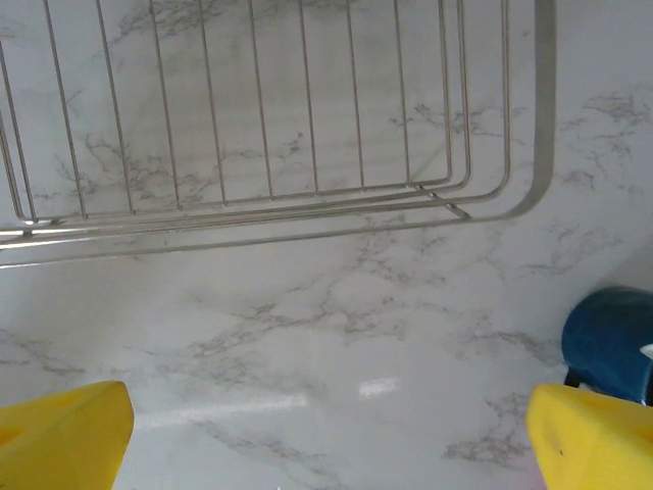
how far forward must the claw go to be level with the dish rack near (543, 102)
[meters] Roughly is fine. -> 0.12m
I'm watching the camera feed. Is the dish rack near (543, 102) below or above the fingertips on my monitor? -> above
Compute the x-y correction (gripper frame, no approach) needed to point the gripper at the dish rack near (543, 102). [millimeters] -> right 96mm and up 57mm
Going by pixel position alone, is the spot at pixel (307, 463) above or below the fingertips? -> below
